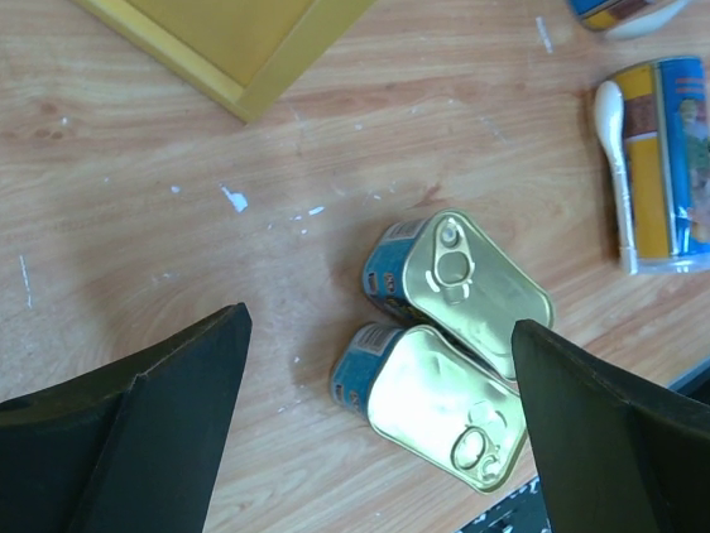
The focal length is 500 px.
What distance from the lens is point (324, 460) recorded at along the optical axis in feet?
0.867

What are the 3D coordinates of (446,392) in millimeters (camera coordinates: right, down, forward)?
(45, 62, 241)

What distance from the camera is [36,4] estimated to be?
20.9 centimetres

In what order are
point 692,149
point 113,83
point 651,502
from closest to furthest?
point 651,502, point 113,83, point 692,149

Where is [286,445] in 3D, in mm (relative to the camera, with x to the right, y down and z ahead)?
(-35, 92, 255)

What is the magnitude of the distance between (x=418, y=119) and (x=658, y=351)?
287mm

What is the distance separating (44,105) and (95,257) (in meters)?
0.066

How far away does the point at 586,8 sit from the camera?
0.345 meters

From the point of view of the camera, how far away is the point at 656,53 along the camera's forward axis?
1.318 ft

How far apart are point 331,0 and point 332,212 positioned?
0.454 ft

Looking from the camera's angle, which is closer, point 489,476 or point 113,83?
point 113,83

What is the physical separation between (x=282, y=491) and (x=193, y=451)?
16.1 cm

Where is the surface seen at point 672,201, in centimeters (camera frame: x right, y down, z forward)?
(21.3, -4.4, 31.7)

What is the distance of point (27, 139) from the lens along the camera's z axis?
20.8cm

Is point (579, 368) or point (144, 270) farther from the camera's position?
point (144, 270)

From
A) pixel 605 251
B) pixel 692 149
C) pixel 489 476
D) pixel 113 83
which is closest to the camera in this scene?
pixel 113 83

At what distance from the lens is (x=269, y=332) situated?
0.827ft

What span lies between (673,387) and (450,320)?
290 millimetres

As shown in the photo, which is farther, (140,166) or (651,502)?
(140,166)

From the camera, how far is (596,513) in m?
0.086

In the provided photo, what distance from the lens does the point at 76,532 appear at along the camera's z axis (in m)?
0.073

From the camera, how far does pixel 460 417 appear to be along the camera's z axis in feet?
0.803

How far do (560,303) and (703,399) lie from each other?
0.189 metres
